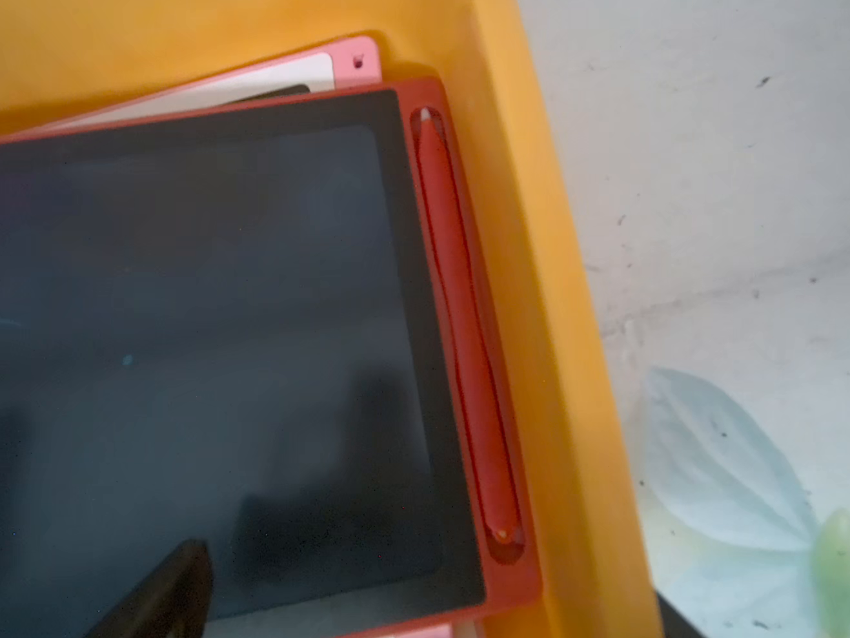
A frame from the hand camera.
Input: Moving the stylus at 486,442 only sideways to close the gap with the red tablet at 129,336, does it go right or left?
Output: Left
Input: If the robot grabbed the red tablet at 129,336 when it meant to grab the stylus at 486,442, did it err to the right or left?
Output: Left
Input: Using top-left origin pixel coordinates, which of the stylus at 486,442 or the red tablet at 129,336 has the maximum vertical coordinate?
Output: The stylus
